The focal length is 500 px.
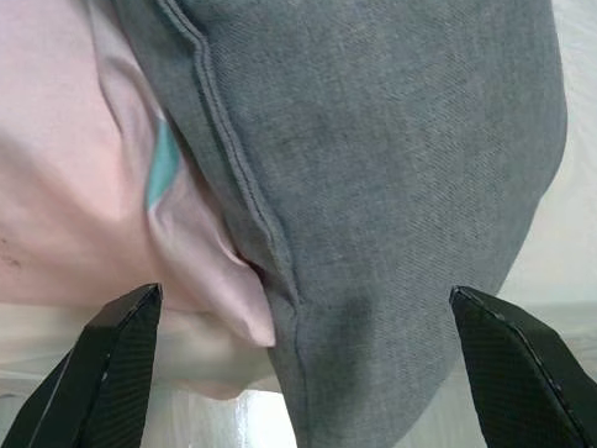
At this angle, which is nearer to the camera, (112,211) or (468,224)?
(468,224)

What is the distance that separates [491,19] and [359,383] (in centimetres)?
13.6

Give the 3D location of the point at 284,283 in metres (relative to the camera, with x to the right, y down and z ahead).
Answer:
(-0.006, 0.021, 0.179)

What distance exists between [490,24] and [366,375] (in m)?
0.130

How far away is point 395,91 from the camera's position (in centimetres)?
15.3

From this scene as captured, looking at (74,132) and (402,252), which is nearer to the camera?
(402,252)

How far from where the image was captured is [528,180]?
0.216m

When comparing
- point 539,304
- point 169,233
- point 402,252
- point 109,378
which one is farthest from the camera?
point 539,304

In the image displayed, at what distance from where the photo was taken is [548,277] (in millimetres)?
345

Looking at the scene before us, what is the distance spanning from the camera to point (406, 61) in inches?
6.08

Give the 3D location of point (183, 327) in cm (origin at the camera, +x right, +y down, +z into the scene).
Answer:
(-6.8, 6.1, 28.5)

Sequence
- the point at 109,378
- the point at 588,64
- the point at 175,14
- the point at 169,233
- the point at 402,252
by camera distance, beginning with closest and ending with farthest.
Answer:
the point at 109,378
the point at 175,14
the point at 402,252
the point at 169,233
the point at 588,64

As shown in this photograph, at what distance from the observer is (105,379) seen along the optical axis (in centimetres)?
7.5

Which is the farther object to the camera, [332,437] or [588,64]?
[588,64]

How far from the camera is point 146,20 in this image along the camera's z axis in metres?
0.153

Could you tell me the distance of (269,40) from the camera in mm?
141

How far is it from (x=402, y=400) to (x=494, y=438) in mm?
93

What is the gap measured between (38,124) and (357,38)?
0.434 feet

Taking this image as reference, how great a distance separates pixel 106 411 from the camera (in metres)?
0.074

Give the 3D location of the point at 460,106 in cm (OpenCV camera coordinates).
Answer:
(5.3, -3.9, 16.9)

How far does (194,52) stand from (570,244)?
0.314m

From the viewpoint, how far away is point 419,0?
156 millimetres

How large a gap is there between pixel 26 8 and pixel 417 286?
189mm
